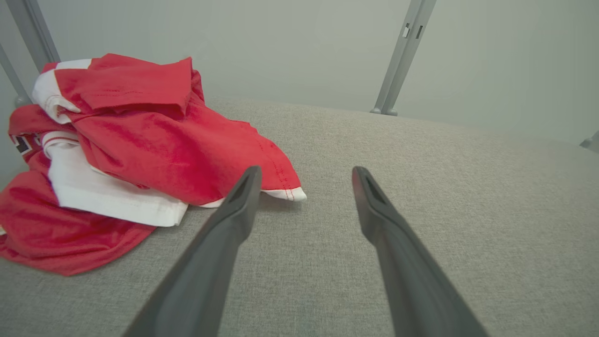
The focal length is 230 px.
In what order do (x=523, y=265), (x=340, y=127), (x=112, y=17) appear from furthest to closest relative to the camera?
(x=112, y=17) → (x=340, y=127) → (x=523, y=265)

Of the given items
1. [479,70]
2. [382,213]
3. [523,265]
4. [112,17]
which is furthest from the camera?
[479,70]

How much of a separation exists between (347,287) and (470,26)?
2.759 ft

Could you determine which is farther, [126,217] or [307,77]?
[307,77]

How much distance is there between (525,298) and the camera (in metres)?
0.173

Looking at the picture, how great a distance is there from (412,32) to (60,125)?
2.554 ft

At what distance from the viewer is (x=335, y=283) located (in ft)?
0.546

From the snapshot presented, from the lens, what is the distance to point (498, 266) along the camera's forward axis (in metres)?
0.193

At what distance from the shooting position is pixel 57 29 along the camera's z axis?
50.9 cm

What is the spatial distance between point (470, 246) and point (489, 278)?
1.14 inches

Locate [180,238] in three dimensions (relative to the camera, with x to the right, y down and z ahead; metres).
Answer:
(-0.092, 0.059, 0.175)

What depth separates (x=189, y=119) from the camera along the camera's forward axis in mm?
212

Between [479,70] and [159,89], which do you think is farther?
[479,70]

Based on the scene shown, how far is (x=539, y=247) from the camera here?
212 mm

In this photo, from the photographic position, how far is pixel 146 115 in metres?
0.186

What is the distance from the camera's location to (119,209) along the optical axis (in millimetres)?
159

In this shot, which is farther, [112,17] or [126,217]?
[112,17]

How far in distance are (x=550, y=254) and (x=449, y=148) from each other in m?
0.169

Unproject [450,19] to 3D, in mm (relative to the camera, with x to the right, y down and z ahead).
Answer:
(433, -409, 636)

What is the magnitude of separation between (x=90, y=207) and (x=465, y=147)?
44.0cm

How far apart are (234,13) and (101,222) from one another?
569 mm

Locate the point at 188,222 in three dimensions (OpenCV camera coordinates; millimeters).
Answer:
(-91, 50, 186)

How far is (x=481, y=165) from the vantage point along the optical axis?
30.9 centimetres
